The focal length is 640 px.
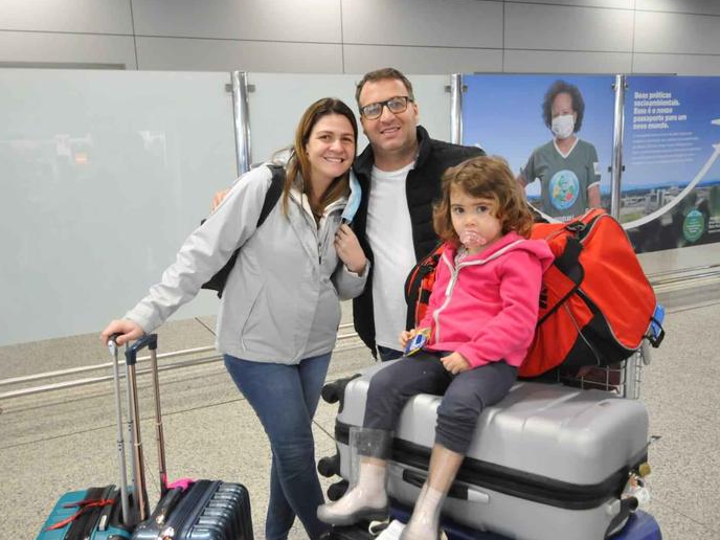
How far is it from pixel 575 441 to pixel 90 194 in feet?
10.9

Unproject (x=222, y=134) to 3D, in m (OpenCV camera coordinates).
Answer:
(-0.87, -0.85, 4.04)

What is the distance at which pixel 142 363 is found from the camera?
448 cm

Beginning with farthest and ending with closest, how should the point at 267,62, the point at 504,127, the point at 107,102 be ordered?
the point at 267,62 > the point at 504,127 > the point at 107,102

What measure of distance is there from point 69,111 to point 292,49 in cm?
401

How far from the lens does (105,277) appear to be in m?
3.85

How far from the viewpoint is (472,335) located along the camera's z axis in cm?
157

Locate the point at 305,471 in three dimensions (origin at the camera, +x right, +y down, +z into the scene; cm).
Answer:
(-16, 60, 192)

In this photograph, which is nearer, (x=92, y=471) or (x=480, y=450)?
(x=480, y=450)

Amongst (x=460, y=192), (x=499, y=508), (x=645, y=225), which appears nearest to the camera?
(x=499, y=508)

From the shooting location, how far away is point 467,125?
4.72m

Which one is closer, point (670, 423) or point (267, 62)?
point (670, 423)

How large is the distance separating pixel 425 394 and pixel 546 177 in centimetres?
393

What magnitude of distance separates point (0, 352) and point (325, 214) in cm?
417

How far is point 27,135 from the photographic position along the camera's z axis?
11.8ft

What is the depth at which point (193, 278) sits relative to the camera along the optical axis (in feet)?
5.99

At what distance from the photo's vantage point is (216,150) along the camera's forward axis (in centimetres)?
405

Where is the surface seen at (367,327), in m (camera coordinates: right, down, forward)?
(0.03, 0.19, 2.16)

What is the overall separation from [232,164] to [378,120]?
2381mm

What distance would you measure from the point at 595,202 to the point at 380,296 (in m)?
3.95

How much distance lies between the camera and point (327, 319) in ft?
6.56

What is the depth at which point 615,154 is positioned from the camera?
18.0 ft

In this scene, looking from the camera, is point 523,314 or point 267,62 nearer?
point 523,314
